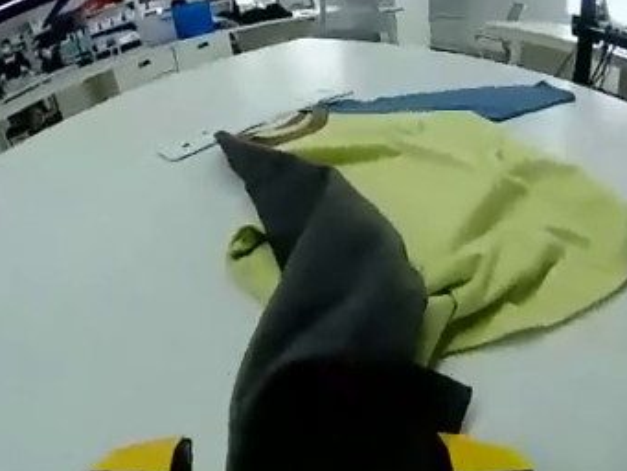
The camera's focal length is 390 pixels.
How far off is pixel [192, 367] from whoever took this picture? 181 millimeters
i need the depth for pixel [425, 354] 166 millimeters
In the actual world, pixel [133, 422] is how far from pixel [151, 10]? 5284 millimeters
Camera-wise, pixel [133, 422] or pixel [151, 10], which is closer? Pixel [133, 422]
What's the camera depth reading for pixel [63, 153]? 530 millimeters
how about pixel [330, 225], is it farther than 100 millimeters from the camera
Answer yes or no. Yes
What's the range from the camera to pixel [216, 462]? 138 millimeters
